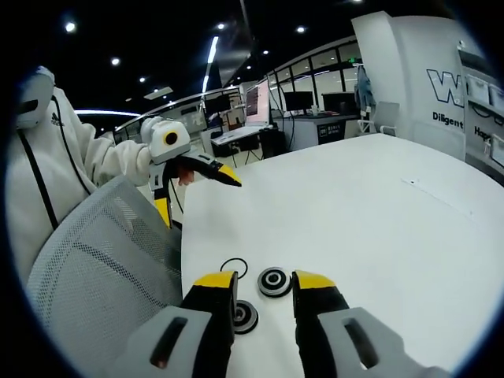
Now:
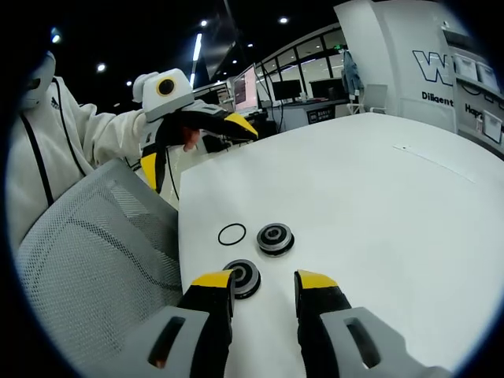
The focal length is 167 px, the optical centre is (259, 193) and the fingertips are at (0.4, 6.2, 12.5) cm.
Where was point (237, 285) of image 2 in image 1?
[237, 324]
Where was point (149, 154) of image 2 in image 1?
[160, 198]
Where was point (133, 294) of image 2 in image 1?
[137, 317]
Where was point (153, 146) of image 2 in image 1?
[162, 190]
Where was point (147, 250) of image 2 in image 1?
[151, 272]
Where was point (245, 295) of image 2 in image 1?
[244, 332]
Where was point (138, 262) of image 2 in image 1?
[143, 286]
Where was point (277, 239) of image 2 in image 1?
[277, 285]
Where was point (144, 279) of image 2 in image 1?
[148, 302]
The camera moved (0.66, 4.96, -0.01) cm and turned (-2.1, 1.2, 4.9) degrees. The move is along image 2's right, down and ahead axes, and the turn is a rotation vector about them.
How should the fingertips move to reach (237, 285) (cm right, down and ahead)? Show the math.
Same point in image 1: (237, 324)
Lens distortion: too large to triangulate
Estimated depth ≈ 14.6 cm
Right of the camera ≈ -2.2 cm
Down from the camera ≈ 9.1 cm
Offset = (right, down, depth) - fingertips = (-2.2, 9.1, 14.6) - (0.4, 6.2, 12.5) = (-2.6, 2.9, 2.1) cm
Between the fingers? no
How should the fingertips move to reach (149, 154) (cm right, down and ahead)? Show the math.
Same point in image 1: (160, 198)
Lens distortion: too large to triangulate
Estimated depth ≈ 14.9 cm
Right of the camera ≈ -11.9 cm
Down from the camera ≈ -4.2 cm
Offset = (right, down, depth) - fingertips = (-11.9, -4.2, 14.9) - (0.4, 6.2, 12.5) = (-12.3, -10.4, 2.4) cm
Between the fingers? no
